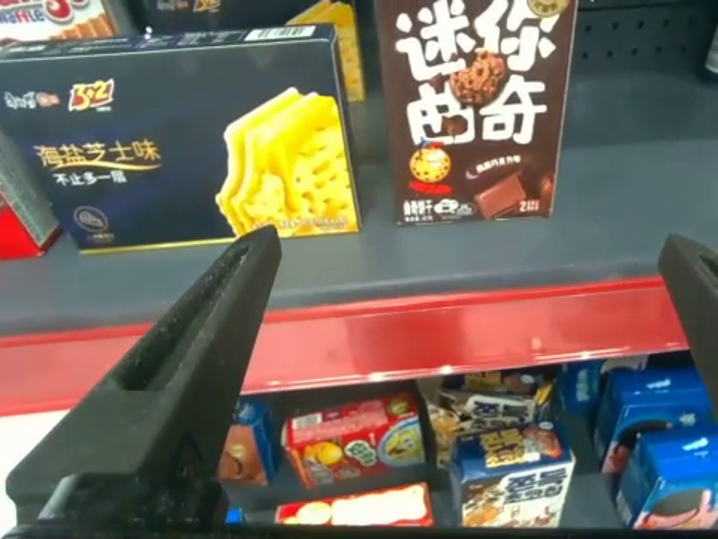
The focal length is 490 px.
the dark cracker box located at (177,142) grip opening:
11 centimeters.
length estimate for the dark cracker box located at (177,142):
16 centimeters.
the dark cracker box located at (177,142) camera range:
24 centimeters.
